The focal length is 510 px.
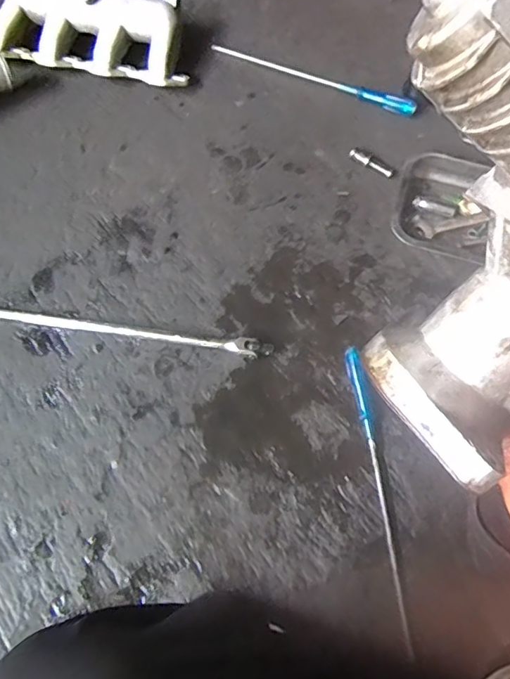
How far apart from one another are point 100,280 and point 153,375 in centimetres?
18.2

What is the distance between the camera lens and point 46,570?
658mm

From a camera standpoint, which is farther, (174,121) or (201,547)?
(174,121)

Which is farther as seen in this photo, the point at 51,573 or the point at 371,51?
the point at 371,51

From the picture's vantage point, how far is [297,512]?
2.206 feet

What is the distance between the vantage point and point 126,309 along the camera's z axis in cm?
77.8

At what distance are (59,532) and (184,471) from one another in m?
0.18

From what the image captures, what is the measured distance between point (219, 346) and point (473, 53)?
625 mm

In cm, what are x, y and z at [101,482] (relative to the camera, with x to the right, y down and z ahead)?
(-20.6, 19.2, 69.3)

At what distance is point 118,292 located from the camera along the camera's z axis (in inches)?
31.12

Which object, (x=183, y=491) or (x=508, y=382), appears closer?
(x=508, y=382)

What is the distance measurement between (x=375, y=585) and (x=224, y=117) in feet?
2.55

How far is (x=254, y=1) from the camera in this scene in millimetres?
1000

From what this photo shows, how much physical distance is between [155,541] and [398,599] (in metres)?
0.31

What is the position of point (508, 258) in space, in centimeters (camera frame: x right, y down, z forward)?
(8.8, -2.8, 17.9)

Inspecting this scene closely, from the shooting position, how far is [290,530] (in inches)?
26.20

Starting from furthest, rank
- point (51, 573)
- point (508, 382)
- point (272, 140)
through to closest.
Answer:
point (272, 140) > point (51, 573) > point (508, 382)

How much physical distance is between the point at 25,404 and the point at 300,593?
45.3 cm

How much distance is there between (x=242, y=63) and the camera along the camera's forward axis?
94.4 centimetres

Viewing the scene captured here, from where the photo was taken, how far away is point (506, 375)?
0.599 ft

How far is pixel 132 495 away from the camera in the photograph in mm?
685

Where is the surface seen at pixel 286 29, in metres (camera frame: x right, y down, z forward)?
(0.061, -0.599, 0.981)

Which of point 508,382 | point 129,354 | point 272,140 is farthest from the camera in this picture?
point 272,140
